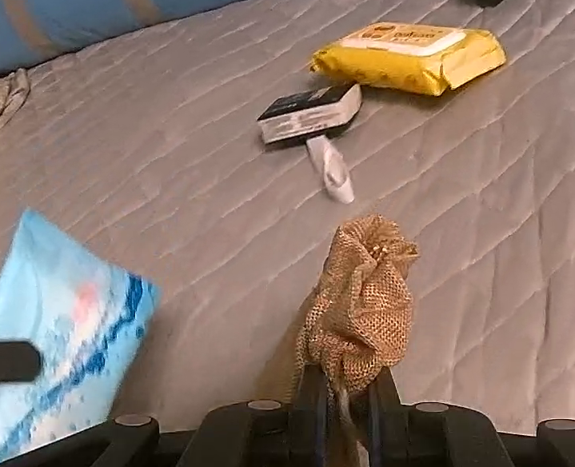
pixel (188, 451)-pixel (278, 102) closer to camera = Pixel (188, 451)
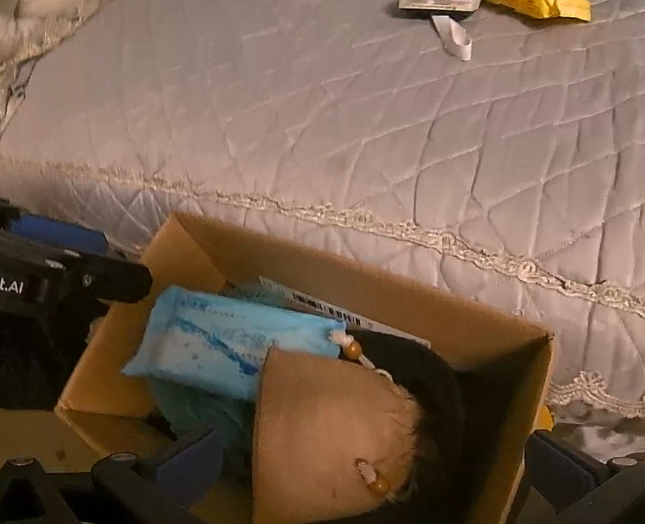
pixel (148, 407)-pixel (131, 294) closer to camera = Pixel (131, 294)
